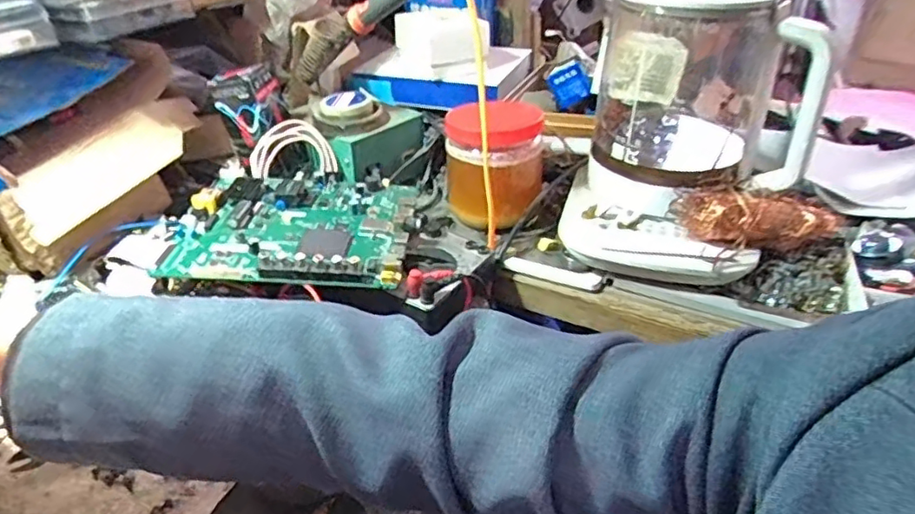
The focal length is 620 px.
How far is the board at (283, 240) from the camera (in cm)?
54.3
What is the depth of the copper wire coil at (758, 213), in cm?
52.3
